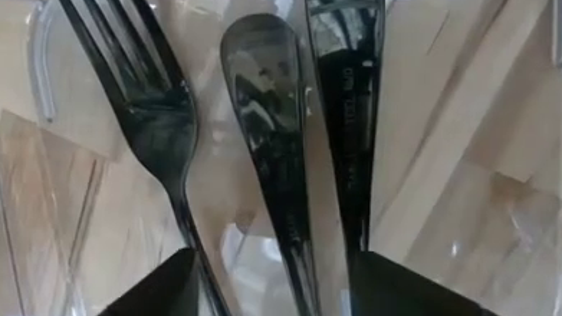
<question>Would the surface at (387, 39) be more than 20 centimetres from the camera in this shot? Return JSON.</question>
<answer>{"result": false}</answer>
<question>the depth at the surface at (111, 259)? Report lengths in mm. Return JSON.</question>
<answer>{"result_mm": 146}</answer>
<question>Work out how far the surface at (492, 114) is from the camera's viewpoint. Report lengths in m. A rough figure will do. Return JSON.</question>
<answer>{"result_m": 0.13}</answer>
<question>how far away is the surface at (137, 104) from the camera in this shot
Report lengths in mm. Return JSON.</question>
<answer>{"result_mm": 133}</answer>
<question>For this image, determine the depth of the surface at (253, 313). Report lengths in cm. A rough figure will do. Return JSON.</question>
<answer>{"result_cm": 14}</answer>
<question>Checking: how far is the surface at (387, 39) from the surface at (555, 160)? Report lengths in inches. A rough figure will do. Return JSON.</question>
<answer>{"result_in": 2}</answer>
